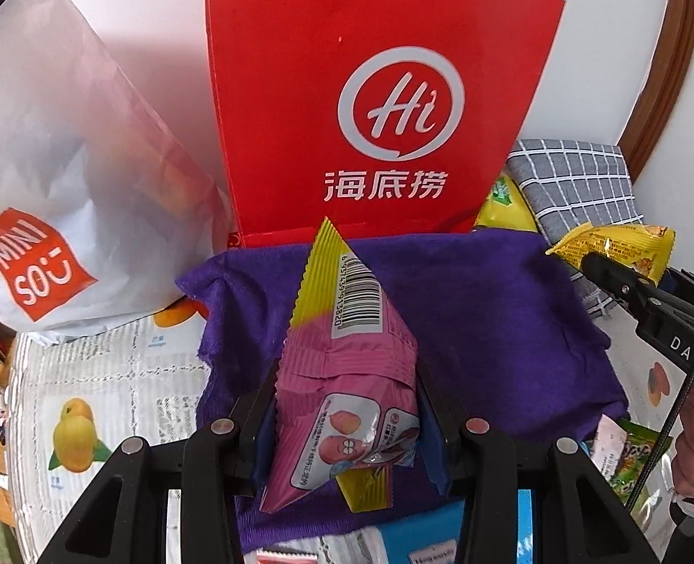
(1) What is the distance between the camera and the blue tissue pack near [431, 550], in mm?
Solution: Approx. 110 millimetres
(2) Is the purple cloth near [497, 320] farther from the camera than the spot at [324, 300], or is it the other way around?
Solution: The purple cloth near [497, 320]
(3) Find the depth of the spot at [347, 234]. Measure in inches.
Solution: Approx. 10.1 inches
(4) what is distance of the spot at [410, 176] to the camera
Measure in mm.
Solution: Approx. 220 millimetres
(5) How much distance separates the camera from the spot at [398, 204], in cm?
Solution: Approx. 24.2 centimetres
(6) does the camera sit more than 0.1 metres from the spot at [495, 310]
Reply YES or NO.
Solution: YES
